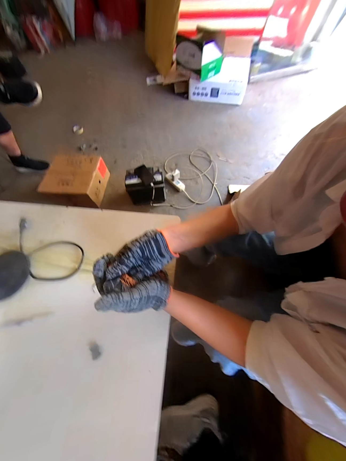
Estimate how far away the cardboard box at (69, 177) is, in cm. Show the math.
Opposite edges: (44, 174), (105, 192)
Physical size ~ 42.8 cm
Apparent size = sqrt((105 - 44)**2 + (192 - 174)**2) = 64 px
Focal length ~ 150 px
Depth = focal length * physical size / apparent size = 150 * 42.8 / 64 = 100.3 cm
